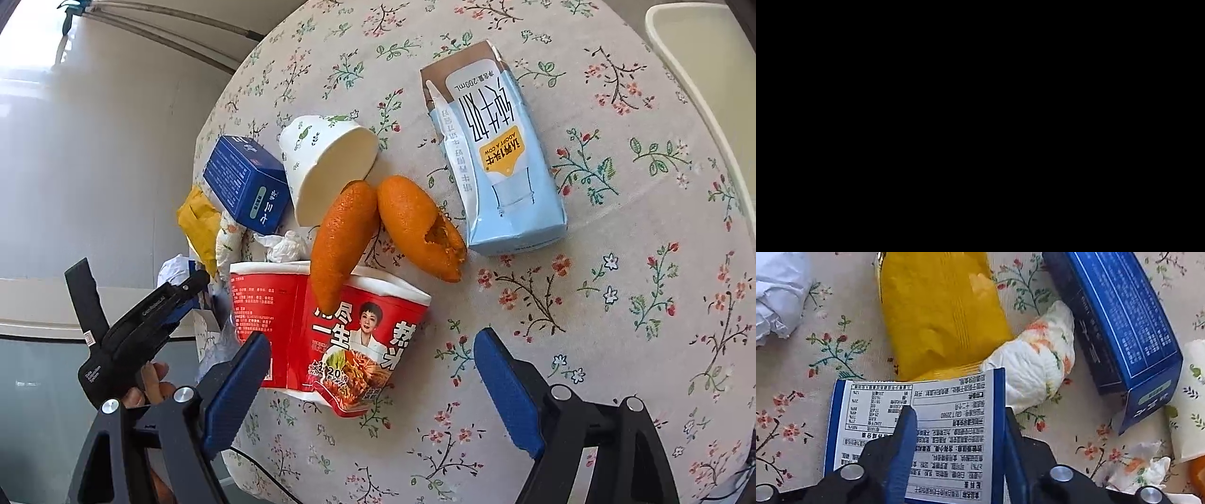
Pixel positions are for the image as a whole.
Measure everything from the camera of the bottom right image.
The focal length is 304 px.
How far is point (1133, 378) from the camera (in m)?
0.147
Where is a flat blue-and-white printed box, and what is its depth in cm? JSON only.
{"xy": [939, 429], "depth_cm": 11.5}
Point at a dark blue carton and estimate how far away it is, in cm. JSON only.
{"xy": [1116, 312], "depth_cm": 15.6}
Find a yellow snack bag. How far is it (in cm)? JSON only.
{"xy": [939, 278], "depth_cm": 15.8}
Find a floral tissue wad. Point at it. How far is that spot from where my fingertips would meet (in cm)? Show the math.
Where the fingertips would meet: pixel (958, 421), depth ≈ 13.1 cm
Floral tissue wad: pixel (1037, 360), depth ≈ 15.3 cm
Forward = object depth − fingertip depth = 15.3 − 13.1 = 2.2 cm
Right of the fingertips ≈ 4.1 cm
Down from the fingertips ≈ -2.6 cm
Total distance = √(forward² + right² + down²) = √(2.2² + 4.1² + (-2.6)²) = 5.3 cm
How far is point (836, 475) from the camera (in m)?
0.073
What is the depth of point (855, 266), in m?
0.192
